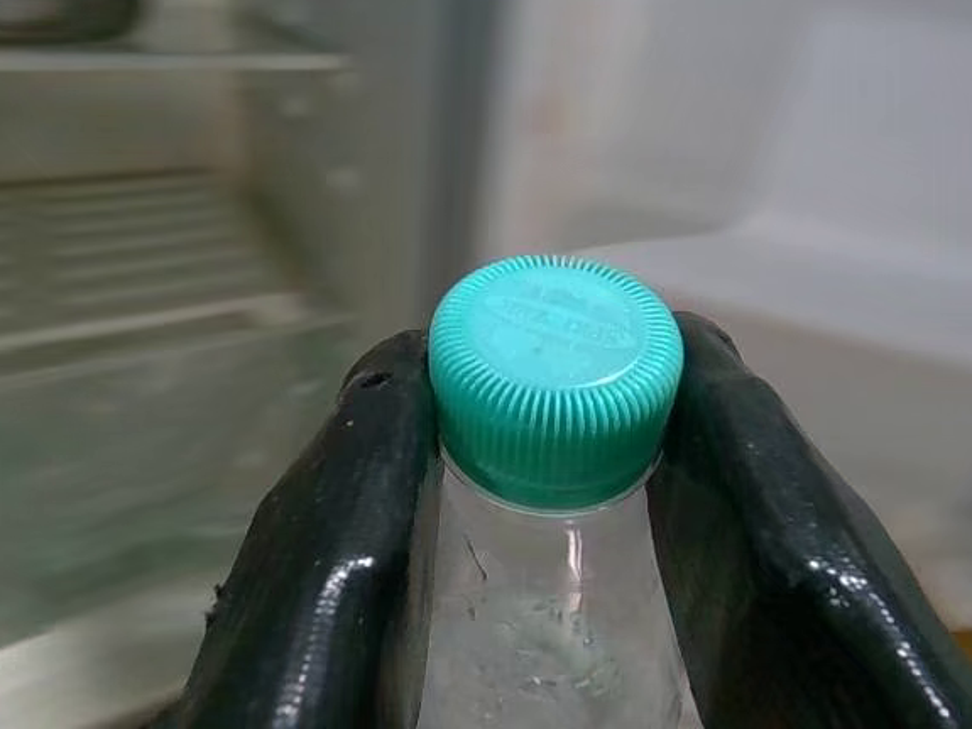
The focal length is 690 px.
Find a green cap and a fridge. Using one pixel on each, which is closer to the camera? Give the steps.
Green cap: pixel (553, 352), depth ≈ 8.0 cm
Fridge: pixel (768, 115), depth ≈ 27.5 cm
Depths: 8.0 < 27.5
Answer: green cap
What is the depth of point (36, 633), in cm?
49.0
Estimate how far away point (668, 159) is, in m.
0.29
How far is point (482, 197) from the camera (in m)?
0.30
